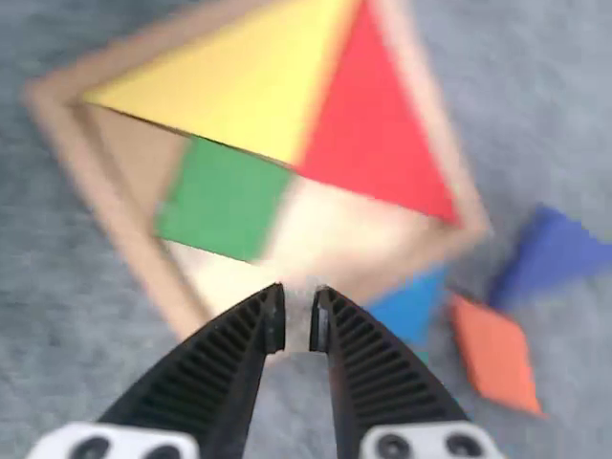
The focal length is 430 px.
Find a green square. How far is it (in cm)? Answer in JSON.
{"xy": [220, 196], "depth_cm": 14.7}
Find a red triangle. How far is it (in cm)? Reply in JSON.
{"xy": [377, 143], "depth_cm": 15.5}
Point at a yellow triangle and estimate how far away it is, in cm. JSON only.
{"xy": [238, 85], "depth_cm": 14.2}
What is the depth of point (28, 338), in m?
0.150
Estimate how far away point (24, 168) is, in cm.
14.2
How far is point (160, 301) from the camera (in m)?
0.150
